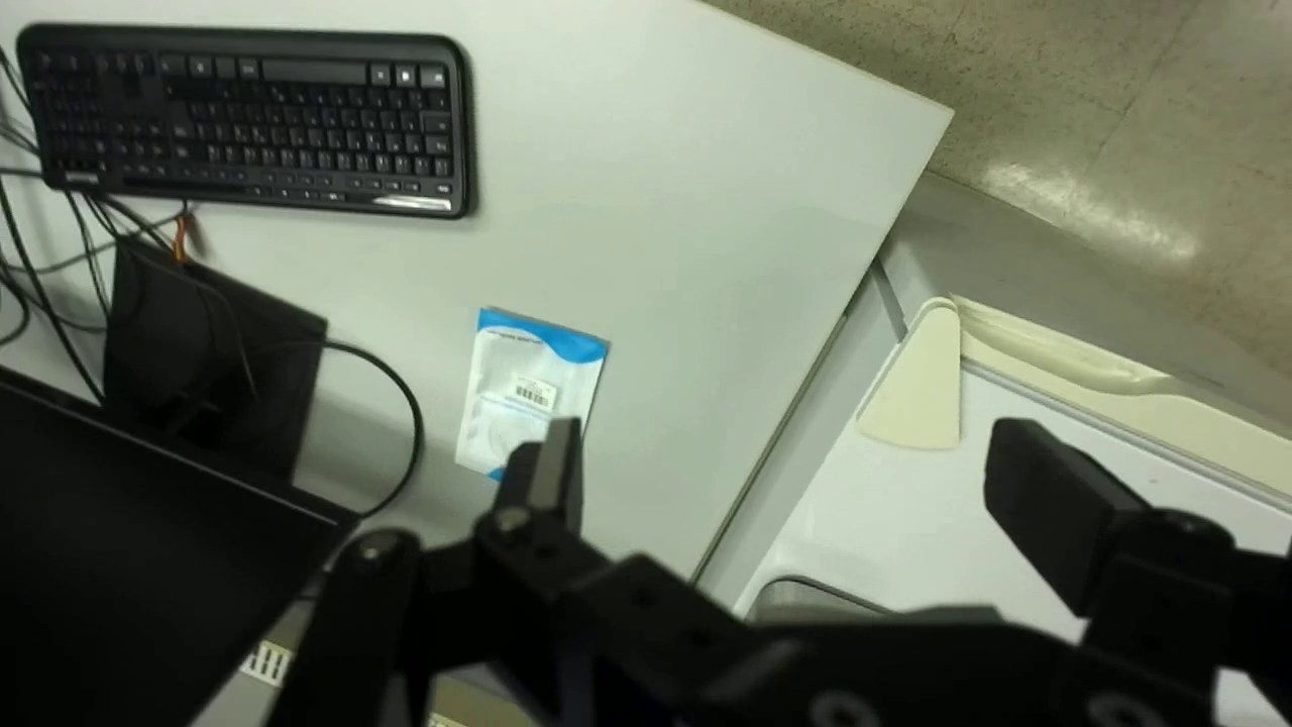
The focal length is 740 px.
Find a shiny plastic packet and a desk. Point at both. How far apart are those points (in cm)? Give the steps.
Shiny plastic packet: at (531, 395), depth ~ 79.1 cm
Desk: at (707, 302), depth ~ 71.9 cm
Offset in the image plane ~ 20.4 cm
Depth offset = 79.1 - 71.9 = 7.2 cm
Distance = sqrt(offset in the image plane**2 + depth offset**2) = sqrt(20.4**2 + 7.2**2) = 21.6 cm
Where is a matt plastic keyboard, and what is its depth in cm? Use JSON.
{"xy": [247, 126], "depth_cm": 71.1}
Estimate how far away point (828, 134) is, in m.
0.638
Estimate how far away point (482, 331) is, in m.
0.772
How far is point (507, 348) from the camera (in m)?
0.775
